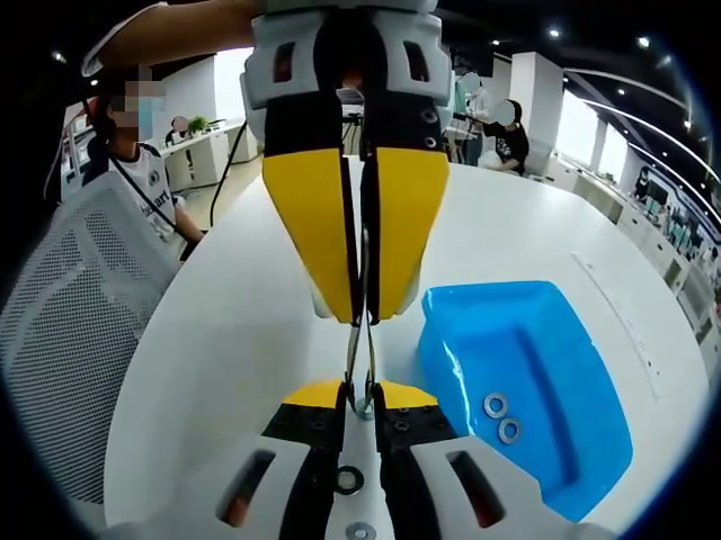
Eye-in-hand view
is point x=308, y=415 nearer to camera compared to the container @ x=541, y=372 Yes
